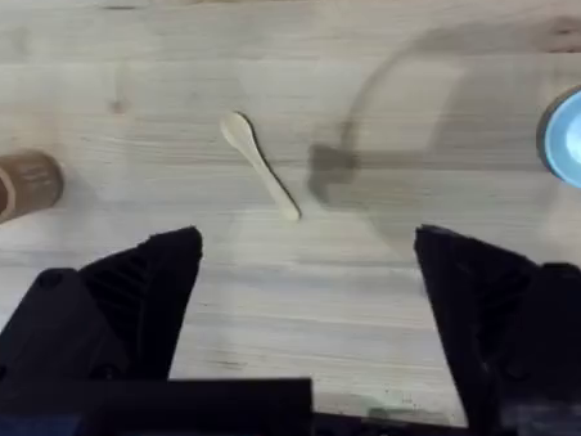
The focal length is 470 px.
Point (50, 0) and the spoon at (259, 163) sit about 9.3 inches from each other.
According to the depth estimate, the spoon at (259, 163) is 16.3 inches from the camera.
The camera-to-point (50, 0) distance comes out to 16.5 inches.
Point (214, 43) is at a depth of 15.7 inches.
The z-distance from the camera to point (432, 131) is 15.1 inches.
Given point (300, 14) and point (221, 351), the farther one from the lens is point (221, 351).
